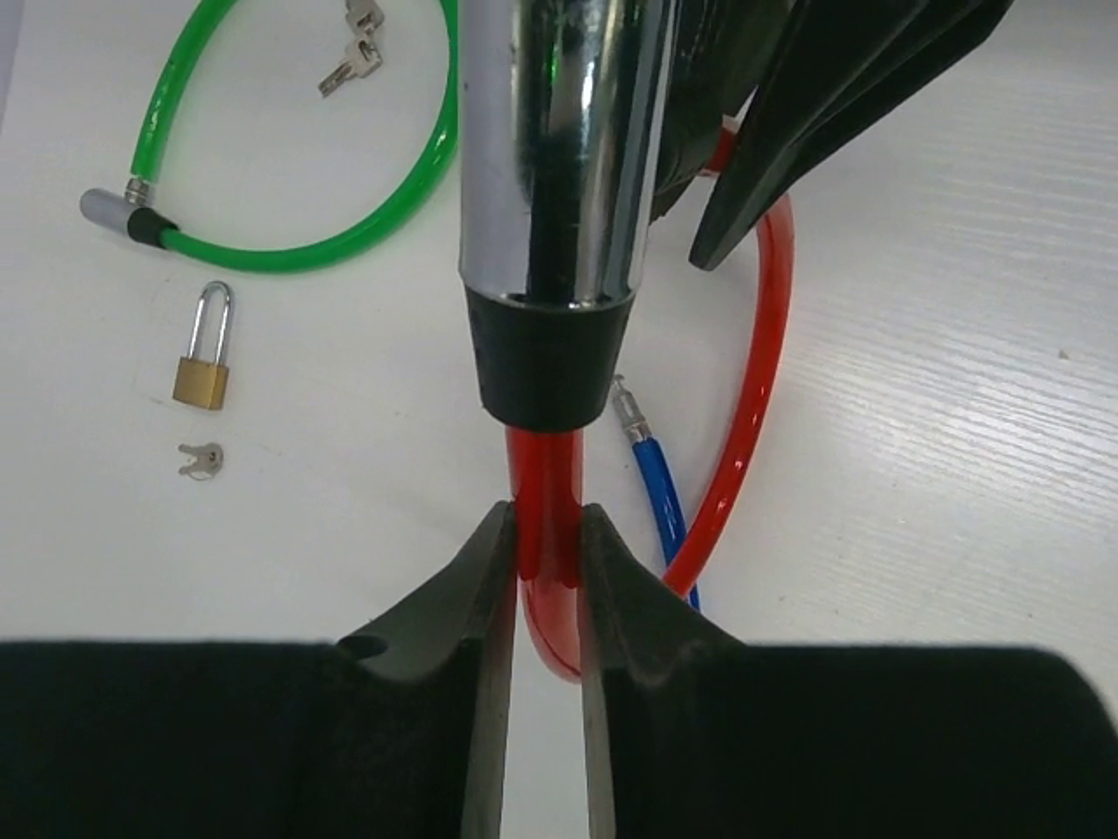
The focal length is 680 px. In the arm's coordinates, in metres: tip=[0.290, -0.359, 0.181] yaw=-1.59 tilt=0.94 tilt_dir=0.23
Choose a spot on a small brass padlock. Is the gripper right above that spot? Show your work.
Small brass padlock: at (200, 383)
Going straight down, the gripper lands at: (668, 479)
Gap right in the picture ≈ -0.269 m
Gap up in the picture ≈ 0.050 m
Picture right, in the arm's axes = (cos(yaw), sin(yaw)) = (cos(-1.59), sin(-1.59)) = (-0.019, -1.000)
Picture up, in the arm's axes = (-sin(yaw), cos(yaw)) = (1.000, -0.019)
Move = gap right × picture right + gap up × picture up = -0.269 × (-0.019, -1.000) + 0.050 × (1.000, -0.019) = (0.055, 0.268) m
Target = tip + move = (0.290, -0.359) + (0.055, 0.268) = (0.345, -0.091) m
Distance to move = √(0.055² + 0.268²) = 0.274 m
Lined up (within 0.02 m)? 0.274 ≥ 0.02, so no
